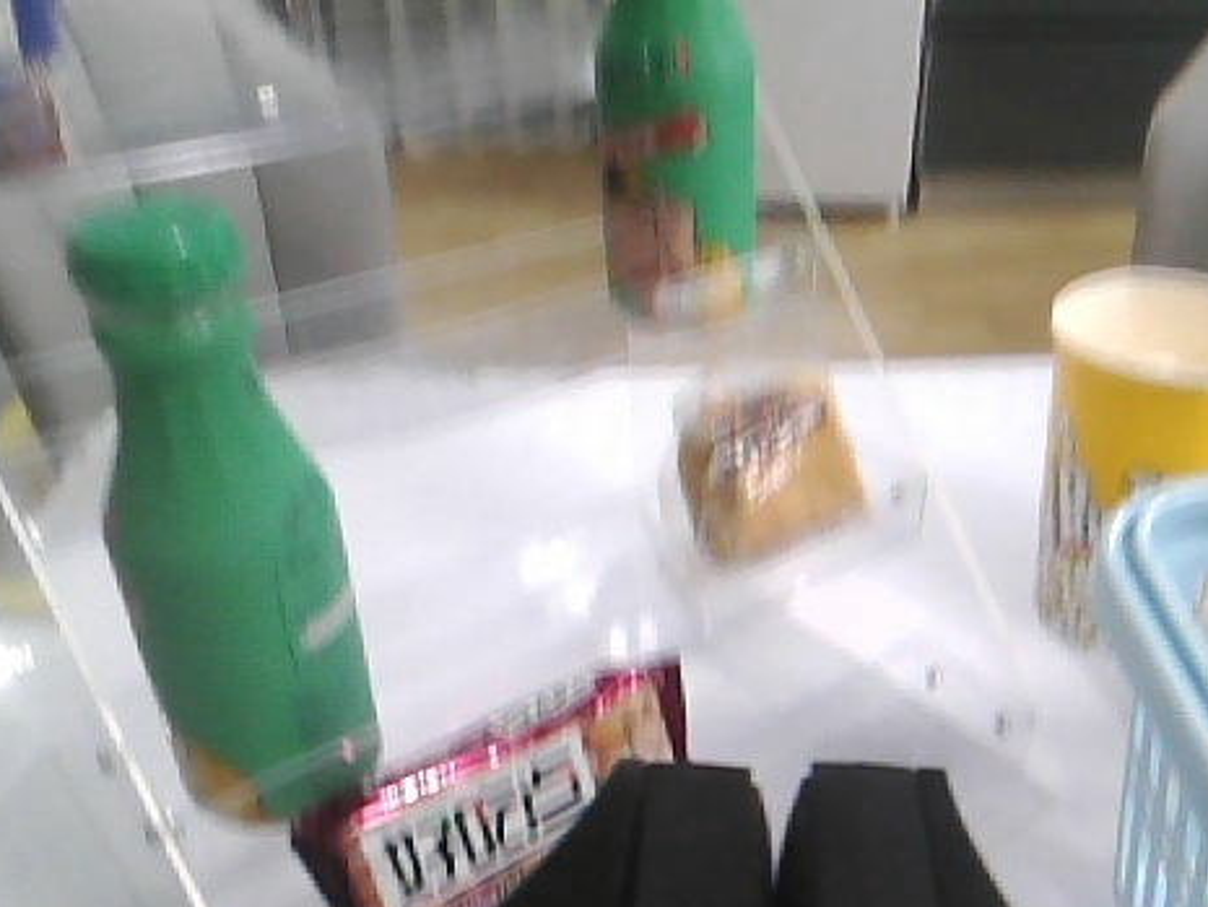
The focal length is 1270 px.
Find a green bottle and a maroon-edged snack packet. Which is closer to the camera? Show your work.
Green bottle: at (222, 531), depth ≈ 36.5 cm
Maroon-edged snack packet: at (411, 858), depth ≈ 40.6 cm
Depths: 36.5 < 40.6
Closer: green bottle
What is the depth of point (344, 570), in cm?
40.6
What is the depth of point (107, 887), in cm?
53.8
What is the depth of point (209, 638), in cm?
38.1
